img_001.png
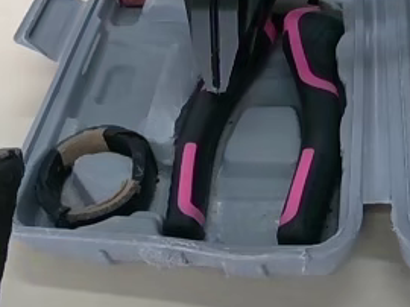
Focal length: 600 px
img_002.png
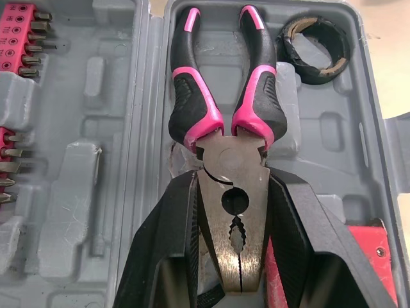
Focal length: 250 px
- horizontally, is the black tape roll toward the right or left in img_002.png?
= right
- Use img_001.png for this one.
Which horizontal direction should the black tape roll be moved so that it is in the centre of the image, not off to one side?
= right
